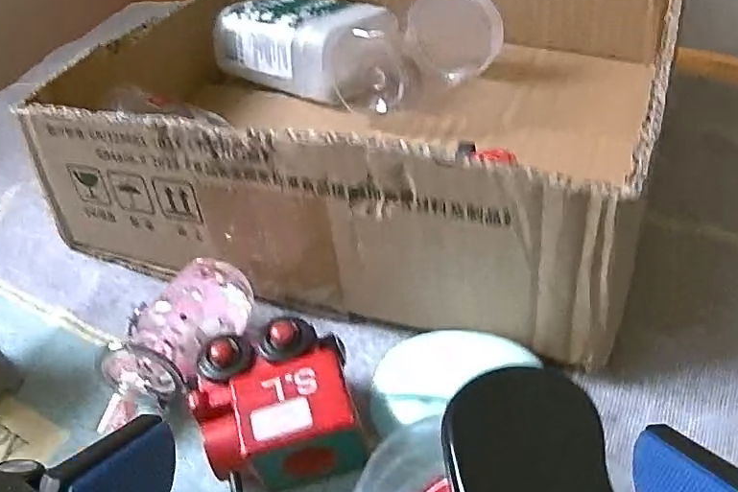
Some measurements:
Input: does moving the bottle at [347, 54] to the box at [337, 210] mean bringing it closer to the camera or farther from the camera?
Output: closer
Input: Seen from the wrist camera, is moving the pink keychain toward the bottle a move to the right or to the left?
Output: right
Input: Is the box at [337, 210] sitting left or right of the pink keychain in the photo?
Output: right
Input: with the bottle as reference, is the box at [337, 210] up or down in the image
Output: down
